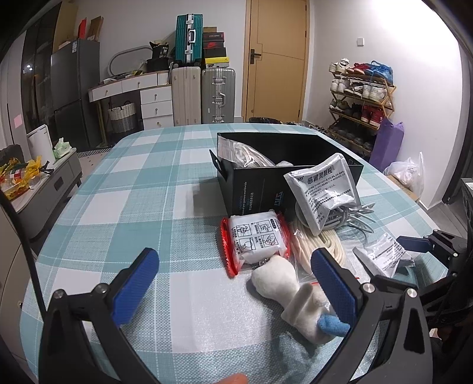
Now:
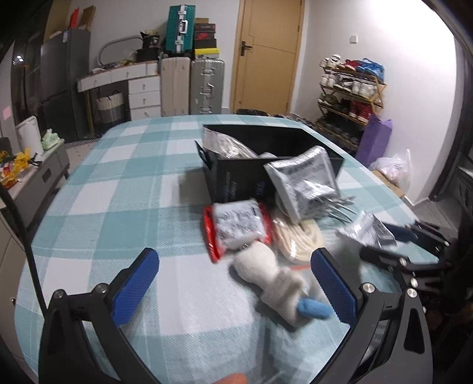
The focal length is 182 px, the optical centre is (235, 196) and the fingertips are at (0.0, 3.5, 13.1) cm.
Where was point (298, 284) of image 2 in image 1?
[319, 300]
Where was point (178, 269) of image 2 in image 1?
[192, 284]
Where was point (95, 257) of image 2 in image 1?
[105, 269]
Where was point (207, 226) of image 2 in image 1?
[223, 239]
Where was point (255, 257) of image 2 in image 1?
[274, 271]
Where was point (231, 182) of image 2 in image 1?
[248, 193]
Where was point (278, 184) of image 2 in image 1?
[298, 194]
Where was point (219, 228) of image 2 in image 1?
[236, 242]
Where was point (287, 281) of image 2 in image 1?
[308, 297]
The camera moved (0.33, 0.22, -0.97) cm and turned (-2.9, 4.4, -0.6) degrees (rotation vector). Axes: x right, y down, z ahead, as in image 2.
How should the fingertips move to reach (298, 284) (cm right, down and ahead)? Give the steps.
In image 1: (319, 300)
Lens distortion: too large to triangulate
Depth: about 12.2 cm
Right of the camera: about 4.8 cm
Down from the camera: about 6.8 cm
Offset = (right, down, depth) - fingertips = (4.8, 6.8, 12.2) - (0.0, 3.5, 13.1) = (4.8, 3.3, -0.9) cm
Would the fingertips close on that exact spot? no
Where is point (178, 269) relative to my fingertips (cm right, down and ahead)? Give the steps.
In image 1: (192, 284)
Lens distortion: too large to triangulate
Depth: about 15.3 cm
Right of the camera: about -5.3 cm
Down from the camera: about 6.8 cm
Offset = (right, down, depth) - fingertips = (-5.3, 6.8, 15.3) - (0.0, 3.5, 13.1) = (-5.3, 3.3, 2.2) cm
Would the fingertips close on that exact spot? no
